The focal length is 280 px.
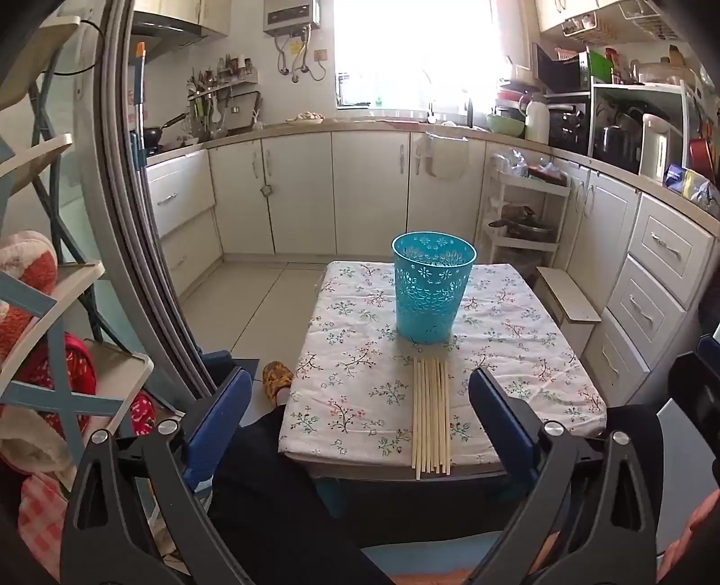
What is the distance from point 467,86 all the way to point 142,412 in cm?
218.1

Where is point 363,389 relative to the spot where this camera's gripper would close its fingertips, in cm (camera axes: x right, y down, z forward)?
(0.8, 10.5, 25.3)

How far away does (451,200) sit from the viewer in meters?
1.265

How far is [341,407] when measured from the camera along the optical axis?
1.171 feet

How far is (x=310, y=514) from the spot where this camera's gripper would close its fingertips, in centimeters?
23.9

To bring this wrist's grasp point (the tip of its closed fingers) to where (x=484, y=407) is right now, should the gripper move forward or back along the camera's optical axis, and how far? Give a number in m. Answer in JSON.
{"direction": "back", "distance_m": 0.036}

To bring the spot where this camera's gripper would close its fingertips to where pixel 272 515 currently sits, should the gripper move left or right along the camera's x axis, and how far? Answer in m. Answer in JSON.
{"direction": "left", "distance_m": 0.090}

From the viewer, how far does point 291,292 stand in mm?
1371

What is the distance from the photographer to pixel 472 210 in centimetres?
127.4

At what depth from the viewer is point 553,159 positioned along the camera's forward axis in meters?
1.008

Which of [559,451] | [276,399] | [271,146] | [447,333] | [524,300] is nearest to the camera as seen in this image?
[559,451]

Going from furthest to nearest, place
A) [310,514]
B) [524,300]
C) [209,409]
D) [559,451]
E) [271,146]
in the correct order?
[271,146]
[524,300]
[310,514]
[209,409]
[559,451]

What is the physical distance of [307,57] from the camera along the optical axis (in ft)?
4.297

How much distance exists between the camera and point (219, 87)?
4.285 ft

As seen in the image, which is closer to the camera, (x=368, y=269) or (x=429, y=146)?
(x=368, y=269)

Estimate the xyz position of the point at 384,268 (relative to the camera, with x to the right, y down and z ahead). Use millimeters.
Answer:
(65, -59, 674)

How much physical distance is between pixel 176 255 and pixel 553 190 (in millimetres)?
1780

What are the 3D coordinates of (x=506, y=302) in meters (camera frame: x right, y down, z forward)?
(0.330, 0.021, 0.554)

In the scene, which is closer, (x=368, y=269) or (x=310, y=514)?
(x=310, y=514)

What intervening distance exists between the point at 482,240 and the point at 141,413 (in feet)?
4.705

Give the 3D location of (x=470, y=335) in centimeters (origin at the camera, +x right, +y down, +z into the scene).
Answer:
(20.4, 7.9, 47.3)

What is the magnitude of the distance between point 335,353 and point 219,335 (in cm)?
87.1

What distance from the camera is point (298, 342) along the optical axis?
108.5 centimetres

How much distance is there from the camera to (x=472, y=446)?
292mm

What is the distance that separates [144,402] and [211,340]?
2.560ft

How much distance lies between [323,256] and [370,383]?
121.8 cm
